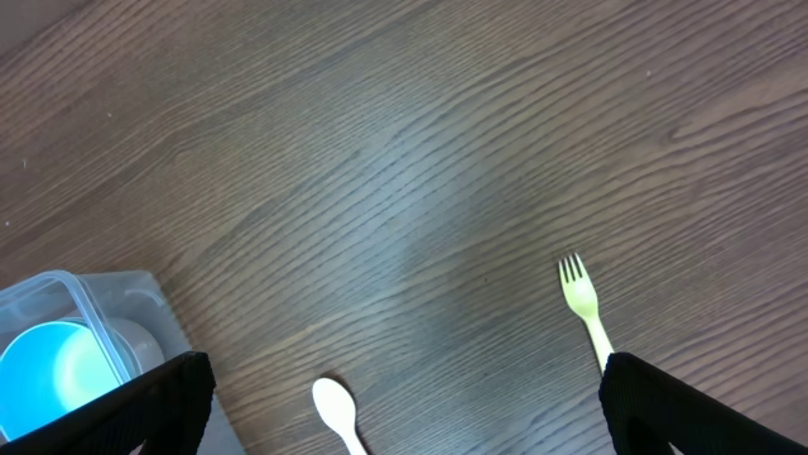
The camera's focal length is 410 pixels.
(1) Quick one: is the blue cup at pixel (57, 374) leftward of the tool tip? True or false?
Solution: True
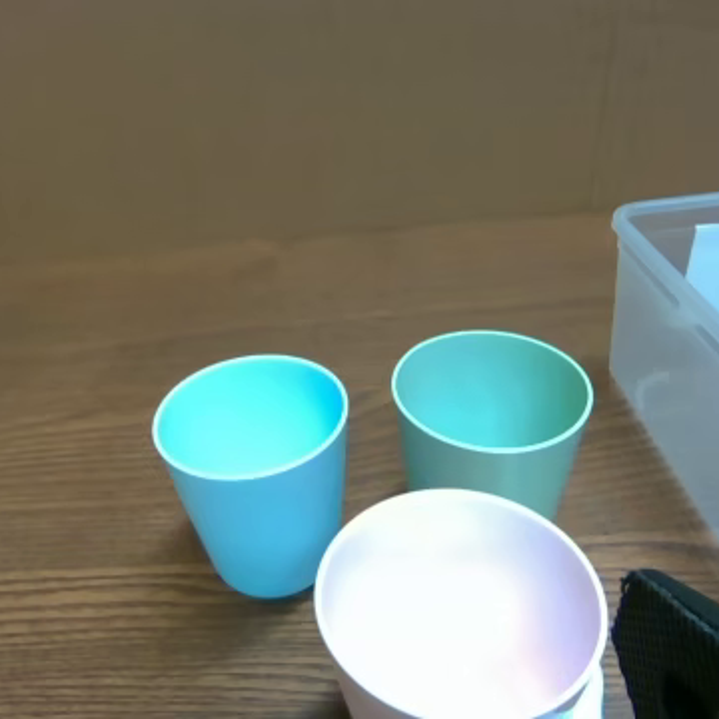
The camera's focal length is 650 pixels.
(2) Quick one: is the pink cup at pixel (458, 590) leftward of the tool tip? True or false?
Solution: False
